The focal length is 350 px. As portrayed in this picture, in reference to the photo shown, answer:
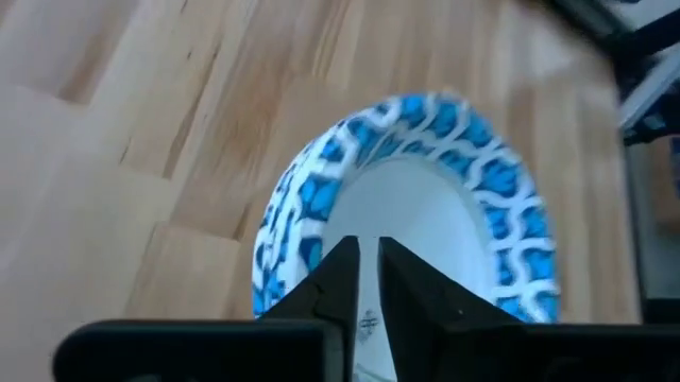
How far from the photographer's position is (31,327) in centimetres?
13.9

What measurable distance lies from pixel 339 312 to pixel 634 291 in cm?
47.9

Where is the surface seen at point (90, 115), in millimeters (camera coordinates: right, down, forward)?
(-122, -38, 165)

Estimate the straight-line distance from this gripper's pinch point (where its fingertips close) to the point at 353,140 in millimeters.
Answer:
55

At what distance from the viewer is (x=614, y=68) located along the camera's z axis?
0.498 metres

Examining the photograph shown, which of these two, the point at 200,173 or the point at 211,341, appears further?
the point at 200,173

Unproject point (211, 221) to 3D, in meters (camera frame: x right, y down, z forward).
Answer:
(-0.069, 0.014, 0.183)

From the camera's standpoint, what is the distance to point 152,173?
173 millimetres

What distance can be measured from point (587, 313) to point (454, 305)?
14.33 inches

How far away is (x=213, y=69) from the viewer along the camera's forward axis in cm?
20.1

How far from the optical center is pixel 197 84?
0.194 meters

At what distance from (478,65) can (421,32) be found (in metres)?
0.073

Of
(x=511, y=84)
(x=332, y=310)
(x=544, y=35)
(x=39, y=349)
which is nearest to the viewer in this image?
(x=332, y=310)

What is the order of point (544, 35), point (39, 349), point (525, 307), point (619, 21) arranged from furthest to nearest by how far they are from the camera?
point (619, 21), point (544, 35), point (525, 307), point (39, 349)

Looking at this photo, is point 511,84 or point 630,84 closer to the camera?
point 511,84

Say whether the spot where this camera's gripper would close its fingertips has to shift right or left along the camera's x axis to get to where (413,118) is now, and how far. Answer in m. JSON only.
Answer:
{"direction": "right", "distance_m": 0.025}

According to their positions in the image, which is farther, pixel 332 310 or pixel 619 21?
pixel 619 21

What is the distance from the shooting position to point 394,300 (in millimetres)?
81

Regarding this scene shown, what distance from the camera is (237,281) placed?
18.2 cm

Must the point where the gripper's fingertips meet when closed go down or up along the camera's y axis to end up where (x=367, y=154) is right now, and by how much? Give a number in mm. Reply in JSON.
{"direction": "up", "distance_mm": 38}

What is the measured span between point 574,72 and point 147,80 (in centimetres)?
48.0

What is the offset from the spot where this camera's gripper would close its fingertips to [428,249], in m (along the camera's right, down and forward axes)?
(0.045, 0.017, 0.112)

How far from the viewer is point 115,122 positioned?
17.0cm

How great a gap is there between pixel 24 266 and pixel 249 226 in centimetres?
9.5

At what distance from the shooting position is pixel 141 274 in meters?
0.162

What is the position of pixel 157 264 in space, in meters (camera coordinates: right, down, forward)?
(-0.090, 0.034, 0.166)

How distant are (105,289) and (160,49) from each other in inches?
5.03
